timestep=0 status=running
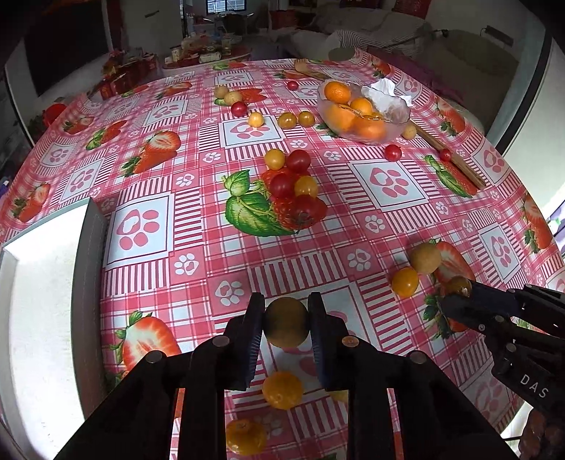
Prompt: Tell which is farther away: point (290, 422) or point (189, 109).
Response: Point (189, 109).

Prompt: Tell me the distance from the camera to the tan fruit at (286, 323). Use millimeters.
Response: Approximately 100 millimetres.

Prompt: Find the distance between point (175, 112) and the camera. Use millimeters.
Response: Approximately 291 millimetres.

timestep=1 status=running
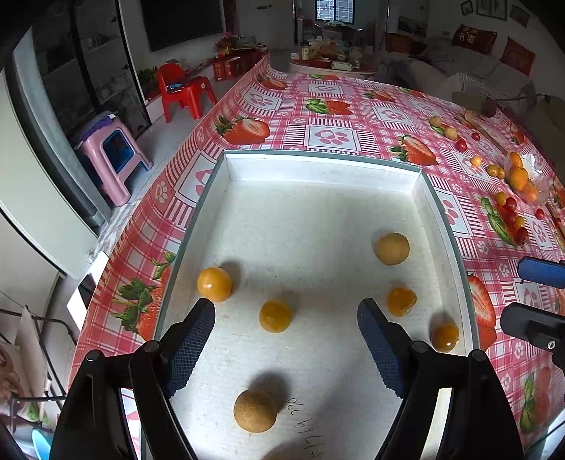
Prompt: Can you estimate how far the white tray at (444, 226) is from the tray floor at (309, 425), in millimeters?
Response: Approximately 182 millimetres.

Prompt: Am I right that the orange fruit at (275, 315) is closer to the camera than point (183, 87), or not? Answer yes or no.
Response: Yes.

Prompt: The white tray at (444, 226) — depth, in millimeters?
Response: Approximately 153 millimetres.

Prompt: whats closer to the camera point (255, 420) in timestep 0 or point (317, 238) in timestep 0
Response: Point (255, 420) in timestep 0.

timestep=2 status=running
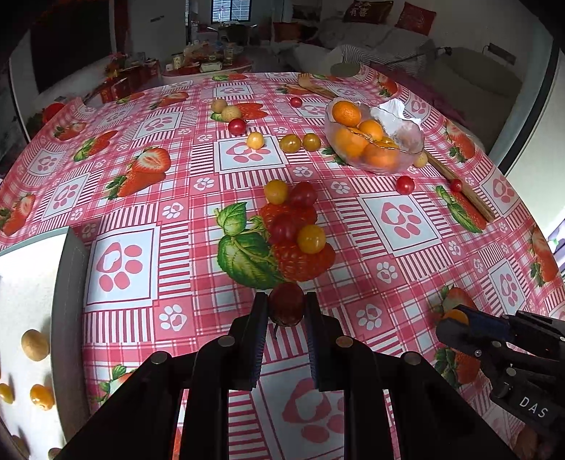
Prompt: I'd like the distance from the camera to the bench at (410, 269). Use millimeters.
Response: Approximately 160 millimetres.

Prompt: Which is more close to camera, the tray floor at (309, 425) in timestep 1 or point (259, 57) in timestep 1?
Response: The tray floor at (309, 425) in timestep 1.

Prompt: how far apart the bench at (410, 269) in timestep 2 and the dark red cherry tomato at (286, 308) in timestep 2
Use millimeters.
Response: Approximately 116 millimetres.

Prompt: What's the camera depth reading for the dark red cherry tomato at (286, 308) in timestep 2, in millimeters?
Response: Approximately 110 millimetres.

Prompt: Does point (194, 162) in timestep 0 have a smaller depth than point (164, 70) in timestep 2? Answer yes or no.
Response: Yes.

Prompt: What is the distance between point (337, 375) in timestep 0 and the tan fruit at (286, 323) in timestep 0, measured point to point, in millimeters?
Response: Approximately 40 millimetres.

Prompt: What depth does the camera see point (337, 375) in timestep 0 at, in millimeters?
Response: Approximately 64 millimetres.

